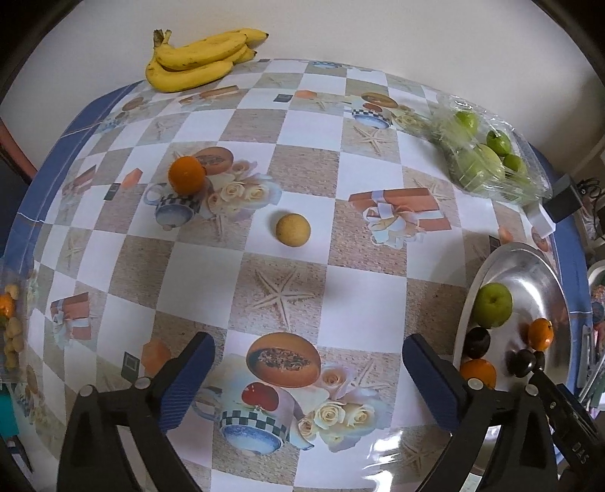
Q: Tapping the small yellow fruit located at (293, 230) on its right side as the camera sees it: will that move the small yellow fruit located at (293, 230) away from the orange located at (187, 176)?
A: No.
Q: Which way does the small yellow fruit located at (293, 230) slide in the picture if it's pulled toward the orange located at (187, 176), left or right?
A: Left.
